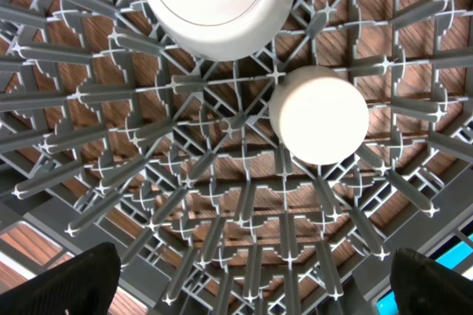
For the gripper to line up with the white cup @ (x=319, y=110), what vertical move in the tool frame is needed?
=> 0.021 m up
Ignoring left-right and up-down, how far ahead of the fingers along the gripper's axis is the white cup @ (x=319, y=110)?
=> Roughly 0.102 m
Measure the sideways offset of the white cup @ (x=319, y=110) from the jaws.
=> 0.040 m right
